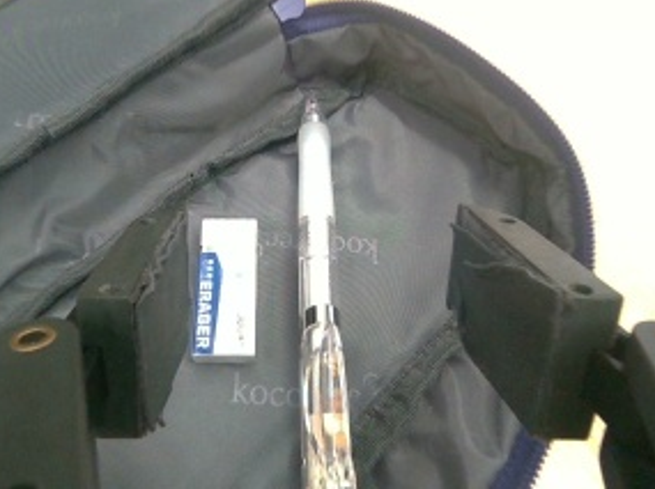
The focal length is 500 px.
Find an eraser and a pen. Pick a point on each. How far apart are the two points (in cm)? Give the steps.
Eraser: at (224, 288), depth ~ 14.7 cm
Pen: at (318, 272), depth ~ 14.7 cm
Gap in the image plane ~ 2.8 cm
Depth gap = 14.7 - 14.7 = 0.0 cm
Total distance = sqrt(gap in the image plane**2 + depth gap**2) = sqrt(2.8**2 + 0.0**2) = 2.8 cm
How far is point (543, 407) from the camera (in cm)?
7.5
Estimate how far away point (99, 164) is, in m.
0.16
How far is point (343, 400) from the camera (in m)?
0.13
